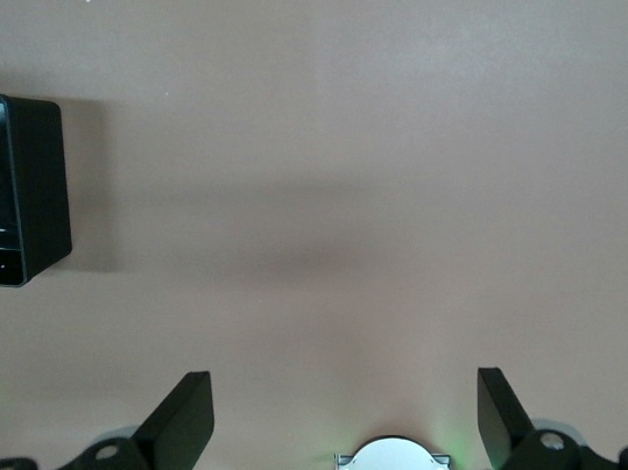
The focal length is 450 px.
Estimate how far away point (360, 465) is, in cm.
70.4
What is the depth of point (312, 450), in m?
0.734
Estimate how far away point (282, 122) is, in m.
0.610
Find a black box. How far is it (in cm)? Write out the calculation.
Pixel: (35, 208)
Endpoints: (36, 100), (36, 273)
Size in pixels = 273 − 100 = 173 px
Real size ≈ 21.7 cm
Distance from the camera = focal length × real size ÷ size in pixels = 450 × 21.7 ÷ 173 = 56.4 cm
